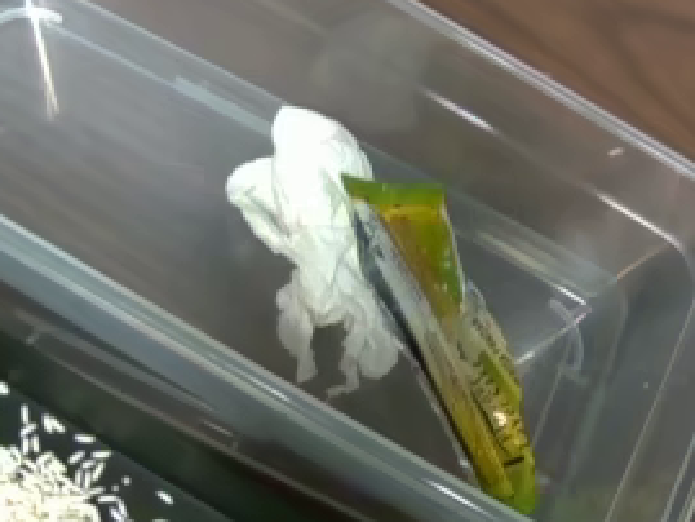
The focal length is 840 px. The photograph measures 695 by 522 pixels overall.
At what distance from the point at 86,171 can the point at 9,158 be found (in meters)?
0.030

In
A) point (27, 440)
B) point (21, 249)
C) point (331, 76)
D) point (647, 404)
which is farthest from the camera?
point (331, 76)

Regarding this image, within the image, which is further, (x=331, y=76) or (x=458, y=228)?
(x=458, y=228)

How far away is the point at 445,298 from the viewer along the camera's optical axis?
0.998 ft

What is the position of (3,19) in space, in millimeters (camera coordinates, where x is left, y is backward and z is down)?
(143, -359, -101)

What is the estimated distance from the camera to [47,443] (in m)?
0.296

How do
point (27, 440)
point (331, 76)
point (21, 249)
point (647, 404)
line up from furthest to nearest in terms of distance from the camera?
point (331, 76), point (27, 440), point (647, 404), point (21, 249)

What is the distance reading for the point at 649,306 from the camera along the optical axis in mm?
315

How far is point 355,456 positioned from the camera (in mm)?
224

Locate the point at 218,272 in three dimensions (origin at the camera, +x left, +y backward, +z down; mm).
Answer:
(51, -334, 5)

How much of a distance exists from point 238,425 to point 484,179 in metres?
0.134

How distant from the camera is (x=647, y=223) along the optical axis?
0.290m

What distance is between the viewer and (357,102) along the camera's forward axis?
1.090 ft

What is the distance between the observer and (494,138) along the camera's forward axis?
302mm

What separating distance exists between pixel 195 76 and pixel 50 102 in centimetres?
6.0

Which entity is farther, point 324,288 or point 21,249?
point 324,288

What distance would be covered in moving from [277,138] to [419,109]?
2.11 inches

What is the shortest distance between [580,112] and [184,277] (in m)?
0.161

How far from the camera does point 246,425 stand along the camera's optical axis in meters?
0.291

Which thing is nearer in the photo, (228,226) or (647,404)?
(647,404)

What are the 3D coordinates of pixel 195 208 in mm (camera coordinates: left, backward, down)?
(61, -344, -21)

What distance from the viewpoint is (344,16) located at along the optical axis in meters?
0.290

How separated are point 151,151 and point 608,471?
21.7cm
